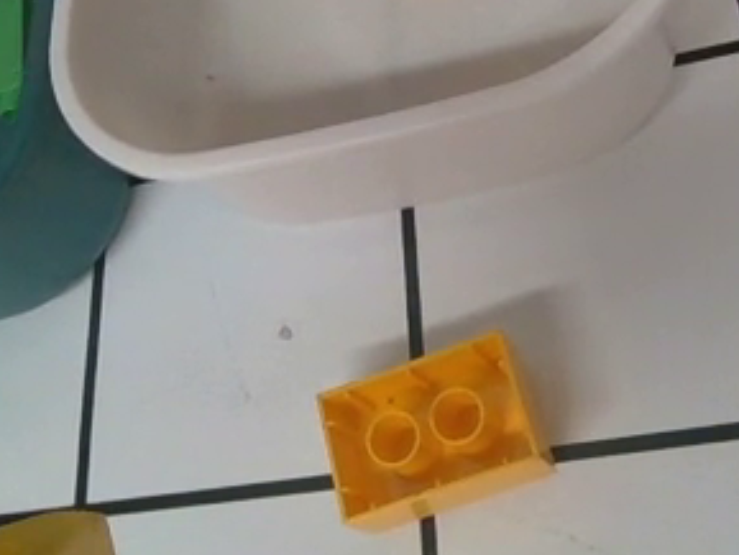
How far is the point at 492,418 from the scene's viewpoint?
235 millimetres

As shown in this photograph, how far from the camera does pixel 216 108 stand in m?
0.31

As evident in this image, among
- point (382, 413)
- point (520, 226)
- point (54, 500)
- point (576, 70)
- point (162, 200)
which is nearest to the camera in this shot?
point (576, 70)

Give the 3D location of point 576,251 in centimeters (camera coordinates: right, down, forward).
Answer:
(5.3, -0.7, 25.9)

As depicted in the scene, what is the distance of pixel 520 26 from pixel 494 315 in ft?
0.28

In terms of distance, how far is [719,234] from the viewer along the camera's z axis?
0.812ft

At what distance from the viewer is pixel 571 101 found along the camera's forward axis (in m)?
0.21

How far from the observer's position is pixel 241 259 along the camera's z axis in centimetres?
29.5

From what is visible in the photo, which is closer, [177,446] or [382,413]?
[382,413]

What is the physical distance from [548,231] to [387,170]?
0.168 feet

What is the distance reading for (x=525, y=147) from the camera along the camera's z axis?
0.24 metres

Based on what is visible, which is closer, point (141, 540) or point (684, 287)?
point (684, 287)

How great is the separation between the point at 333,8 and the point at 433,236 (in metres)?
0.09

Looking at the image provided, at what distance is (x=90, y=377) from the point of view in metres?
0.30

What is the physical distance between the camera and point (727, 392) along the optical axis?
0.23 metres

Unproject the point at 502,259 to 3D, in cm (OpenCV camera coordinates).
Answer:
(3.5, -0.5, 26.6)

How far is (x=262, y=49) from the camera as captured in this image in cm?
31.3

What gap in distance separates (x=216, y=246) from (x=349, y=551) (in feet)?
0.32

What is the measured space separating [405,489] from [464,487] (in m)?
0.02

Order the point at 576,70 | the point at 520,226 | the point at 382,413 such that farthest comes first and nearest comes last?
the point at 520,226 > the point at 382,413 > the point at 576,70

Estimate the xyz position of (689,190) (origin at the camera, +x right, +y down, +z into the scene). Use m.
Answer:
(0.081, -0.022, 0.253)

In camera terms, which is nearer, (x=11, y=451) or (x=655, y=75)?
(x=655, y=75)

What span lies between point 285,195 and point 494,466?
0.08 m
